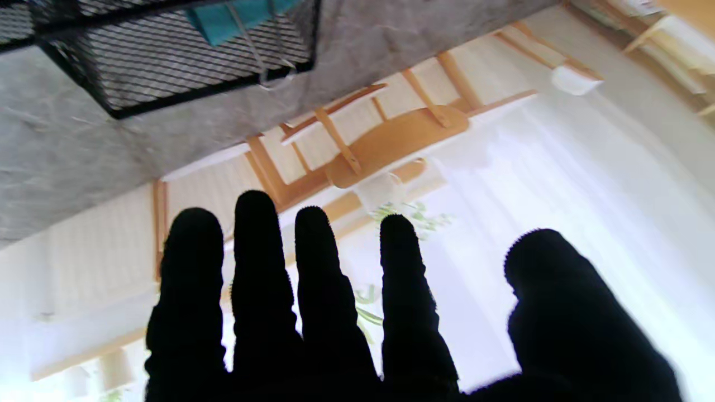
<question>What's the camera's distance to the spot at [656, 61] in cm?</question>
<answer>Roughly 36.8 centimeters.</answer>
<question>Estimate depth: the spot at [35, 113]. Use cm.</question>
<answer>Roughly 22.5 centimeters.</answer>
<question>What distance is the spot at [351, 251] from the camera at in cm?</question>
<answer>Roughly 32.6 centimeters.</answer>
